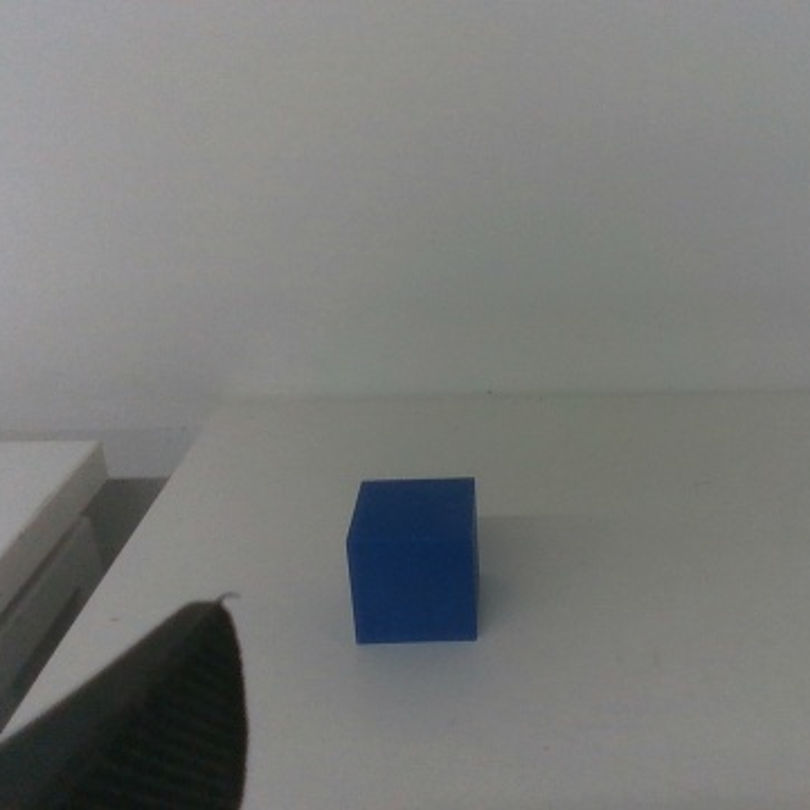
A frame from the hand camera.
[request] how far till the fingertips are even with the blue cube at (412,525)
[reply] 269 millimetres.
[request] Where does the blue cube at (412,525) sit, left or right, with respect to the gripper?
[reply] Left.
